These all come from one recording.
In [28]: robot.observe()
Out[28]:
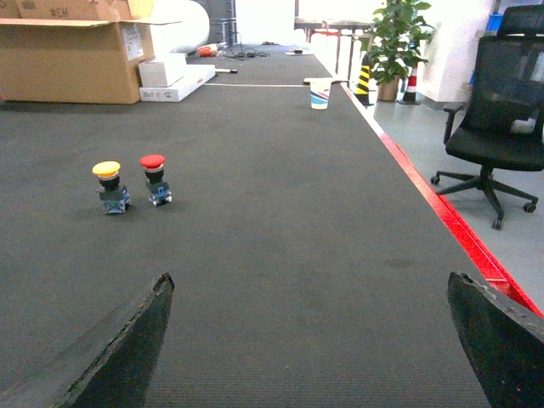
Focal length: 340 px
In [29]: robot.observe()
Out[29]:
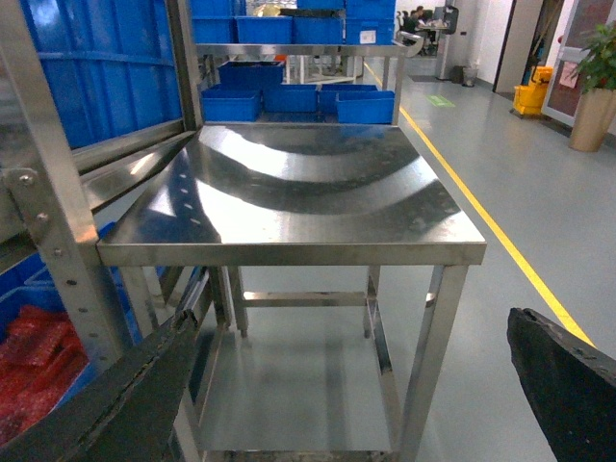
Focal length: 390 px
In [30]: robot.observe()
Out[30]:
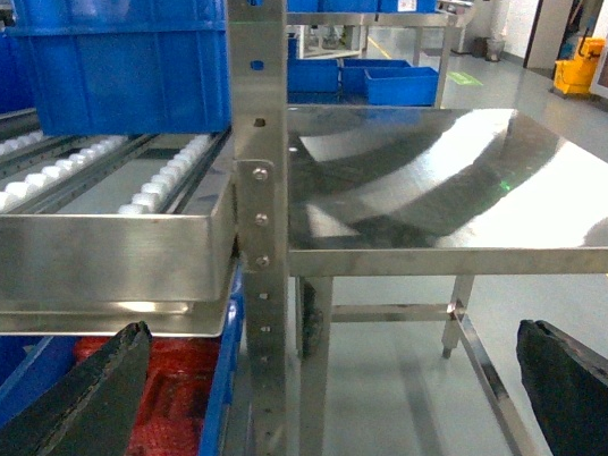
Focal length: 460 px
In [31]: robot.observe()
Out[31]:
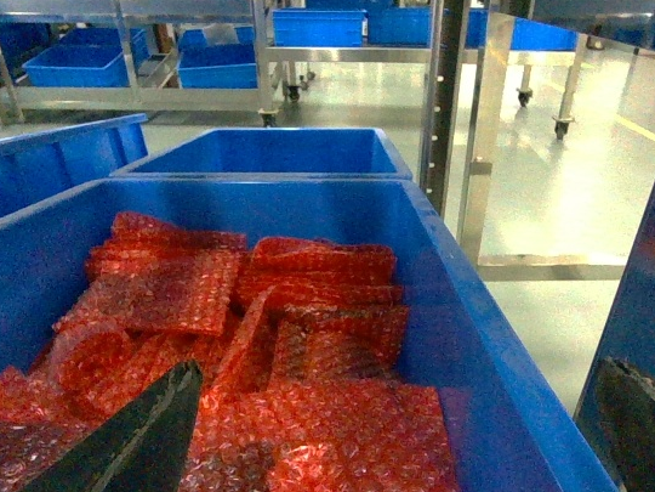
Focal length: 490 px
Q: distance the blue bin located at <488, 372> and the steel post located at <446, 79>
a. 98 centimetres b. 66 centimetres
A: b. 66 centimetres
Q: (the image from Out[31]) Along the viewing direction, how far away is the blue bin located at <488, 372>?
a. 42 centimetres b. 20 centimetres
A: b. 20 centimetres
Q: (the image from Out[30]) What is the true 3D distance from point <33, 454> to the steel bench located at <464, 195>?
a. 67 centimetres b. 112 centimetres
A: a. 67 centimetres
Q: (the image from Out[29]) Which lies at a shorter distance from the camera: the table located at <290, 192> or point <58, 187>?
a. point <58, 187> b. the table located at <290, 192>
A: a. point <58, 187>
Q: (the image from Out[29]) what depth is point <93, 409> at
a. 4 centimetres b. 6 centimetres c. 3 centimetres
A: b. 6 centimetres
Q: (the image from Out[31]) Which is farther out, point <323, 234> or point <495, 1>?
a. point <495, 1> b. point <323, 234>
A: a. point <495, 1>
